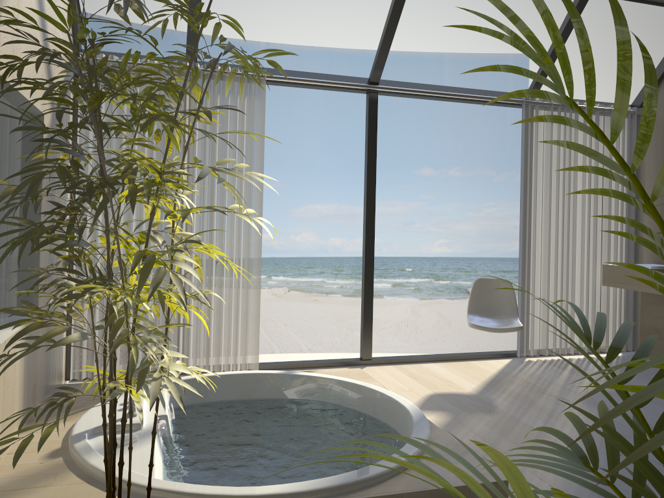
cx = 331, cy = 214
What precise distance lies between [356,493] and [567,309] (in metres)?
3.23

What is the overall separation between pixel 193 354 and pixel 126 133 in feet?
5.02

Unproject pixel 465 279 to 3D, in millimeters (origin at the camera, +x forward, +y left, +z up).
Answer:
(14901, -3459, -1694)

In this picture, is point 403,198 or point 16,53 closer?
point 16,53

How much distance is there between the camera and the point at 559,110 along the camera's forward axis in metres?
4.65

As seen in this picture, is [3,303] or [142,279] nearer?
[142,279]

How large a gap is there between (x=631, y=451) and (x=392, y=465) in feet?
5.51

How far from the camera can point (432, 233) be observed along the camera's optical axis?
14.9 metres

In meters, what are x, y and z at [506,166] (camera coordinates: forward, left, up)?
(14.88, -4.53, 1.25)

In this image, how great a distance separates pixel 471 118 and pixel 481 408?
40.9 ft

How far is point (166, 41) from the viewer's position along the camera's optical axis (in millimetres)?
13632

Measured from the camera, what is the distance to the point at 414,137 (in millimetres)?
14939

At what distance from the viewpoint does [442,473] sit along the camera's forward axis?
218cm

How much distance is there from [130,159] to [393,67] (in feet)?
46.4

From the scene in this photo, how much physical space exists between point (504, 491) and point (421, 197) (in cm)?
1299

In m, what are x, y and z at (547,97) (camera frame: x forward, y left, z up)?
(0.70, -0.26, 0.14)

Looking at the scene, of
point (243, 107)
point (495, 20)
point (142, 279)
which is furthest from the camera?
point (243, 107)

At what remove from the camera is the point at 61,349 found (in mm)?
3499

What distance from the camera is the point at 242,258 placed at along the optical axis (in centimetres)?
396

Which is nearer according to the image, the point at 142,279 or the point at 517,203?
the point at 142,279

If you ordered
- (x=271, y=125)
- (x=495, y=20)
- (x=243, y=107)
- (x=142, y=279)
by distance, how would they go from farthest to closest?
1. (x=271, y=125)
2. (x=243, y=107)
3. (x=142, y=279)
4. (x=495, y=20)

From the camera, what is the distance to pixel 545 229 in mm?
4648

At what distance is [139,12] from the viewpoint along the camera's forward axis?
5.38ft
